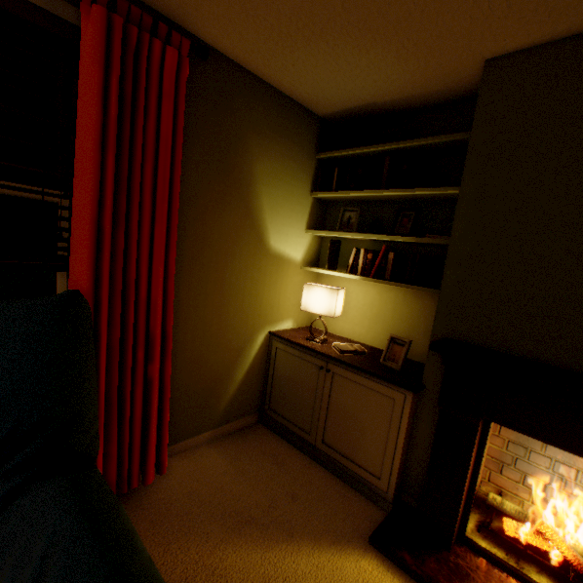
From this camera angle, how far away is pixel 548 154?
56.1 inches

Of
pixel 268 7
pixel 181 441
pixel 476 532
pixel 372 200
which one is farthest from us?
pixel 372 200

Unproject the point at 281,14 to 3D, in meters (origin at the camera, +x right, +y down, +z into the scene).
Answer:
(-0.05, -1.28, 1.45)

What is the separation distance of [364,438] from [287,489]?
1.86 feet

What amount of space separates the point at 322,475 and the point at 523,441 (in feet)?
3.98

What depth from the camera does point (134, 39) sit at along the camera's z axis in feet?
4.34

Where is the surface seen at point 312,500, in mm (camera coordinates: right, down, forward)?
(123, 1239, 1841)

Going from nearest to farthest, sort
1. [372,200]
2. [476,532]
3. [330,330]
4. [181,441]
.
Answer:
[476,532] → [181,441] → [372,200] → [330,330]

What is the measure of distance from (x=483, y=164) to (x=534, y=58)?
18.8 inches

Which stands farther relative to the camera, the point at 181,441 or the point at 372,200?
the point at 372,200

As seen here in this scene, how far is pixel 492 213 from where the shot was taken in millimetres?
1569

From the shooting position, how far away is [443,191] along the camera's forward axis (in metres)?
1.87

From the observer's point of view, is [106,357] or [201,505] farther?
[201,505]

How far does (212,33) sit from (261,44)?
0.86 feet

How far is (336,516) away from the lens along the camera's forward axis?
1.75 metres

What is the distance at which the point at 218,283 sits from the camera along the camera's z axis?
2.07 meters

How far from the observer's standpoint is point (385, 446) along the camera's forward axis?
1855 millimetres

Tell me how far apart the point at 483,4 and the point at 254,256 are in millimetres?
1690

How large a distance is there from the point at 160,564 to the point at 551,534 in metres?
1.86

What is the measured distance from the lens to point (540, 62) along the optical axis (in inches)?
56.7

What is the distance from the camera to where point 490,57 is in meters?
1.56

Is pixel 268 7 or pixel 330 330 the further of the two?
pixel 330 330

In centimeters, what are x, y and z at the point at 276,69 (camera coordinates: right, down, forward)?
(-9, -134, 190)
